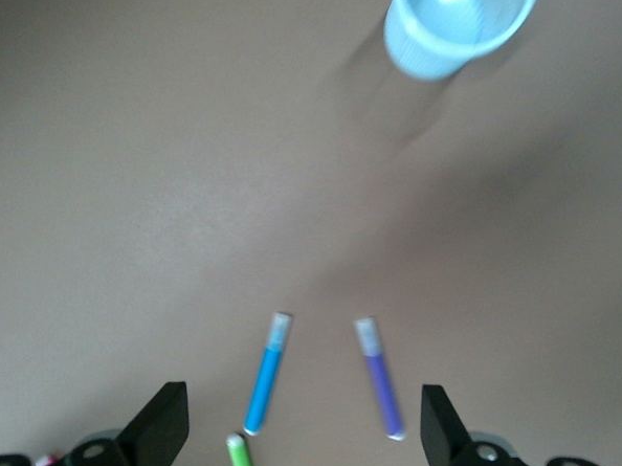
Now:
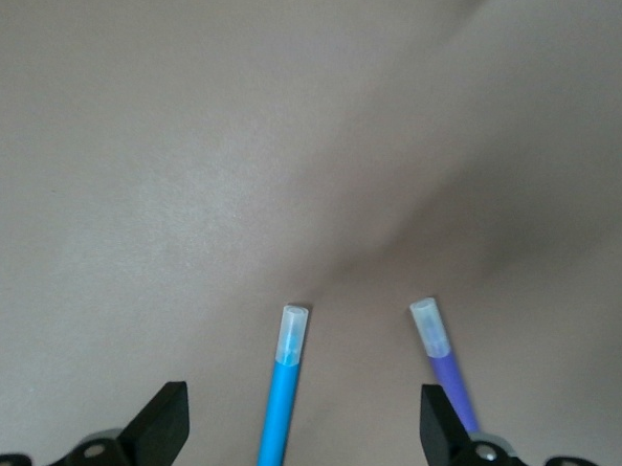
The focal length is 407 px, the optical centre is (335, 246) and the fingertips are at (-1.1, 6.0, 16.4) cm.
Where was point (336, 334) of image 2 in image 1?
[310, 336]
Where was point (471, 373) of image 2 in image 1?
[397, 368]
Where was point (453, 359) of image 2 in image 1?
[383, 358]
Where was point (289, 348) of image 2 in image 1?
[275, 339]
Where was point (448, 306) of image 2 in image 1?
[384, 323]
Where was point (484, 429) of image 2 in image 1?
[402, 409]
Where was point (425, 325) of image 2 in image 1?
[364, 334]
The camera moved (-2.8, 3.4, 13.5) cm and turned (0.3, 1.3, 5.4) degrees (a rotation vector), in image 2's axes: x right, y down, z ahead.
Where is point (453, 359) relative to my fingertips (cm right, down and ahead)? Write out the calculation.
Same point in image 1: (383, 358)
Lens distortion: small
Without the rotation = (383, 358) rotated by (-0.3, -1.3, -5.4) degrees = (384, 355)
Disparity in x = 384 − 453 = -69 px
Pixels from centre = 384 − 335 = 49 px
Depth = (focal length × move right − pixels from centre × move ahead) ÷ disparity = (407 × (-2.8) − 49 × 13.5) ÷ (-69) = (-1139.6 − 661.5) ÷ (-69) = -1801.1 ÷ (-69) = 26.1 cm
Right of the camera = (x − centre x) × depth ÷ focal length = (453 − 335) × 26.1 ÷ 407 = 7.6 cm
Down from the camera = (y − centre y) × depth ÷ focal length = (359 − 246) × 26.1 ÷ 407 = 7.2 cm
Offset = (right, down, depth) − fingertips = (7.6, 7.2, 26.1) − (-1.1, 6.0, 16.4) = (8.7, 1.2, 9.7) cm
Between the fingers? no
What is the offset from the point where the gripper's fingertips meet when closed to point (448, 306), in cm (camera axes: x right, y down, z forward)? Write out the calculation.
Same point in image 1: (384, 323)
Lens distortion: small
Without the rotation = (384, 323) rotated by (-0.3, -1.3, -5.4) degrees = (382, 320)
Disparity in x = 382 − 448 = -66 px
Pixels from centre = 382 − 335 = 47 px
Depth = (focal length × move right − pixels from centre × move ahead) ÷ disparity = (407 × (-2.8) − 47 × 13.5) ÷ (-66) = (-1139.6 − 634.5) ÷ (-66) = -1774.1 ÷ (-66) = 26.9 cm
Right of the camera = (x − centre x) × depth ÷ focal length = (448 − 335) × 26.9 ÷ 407 = 7.5 cm
Down from the camera = (y − centre y) × depth ÷ focal length = (306 − 246) × 26.9 ÷ 407 = 4.0 cm
Offset = (right, down, depth) − fingertips = (7.5, 4.0, 26.9) − (-1.1, 6.0, 16.4) = (8.6, -2.0, 10.5) cm
Between the fingers? no
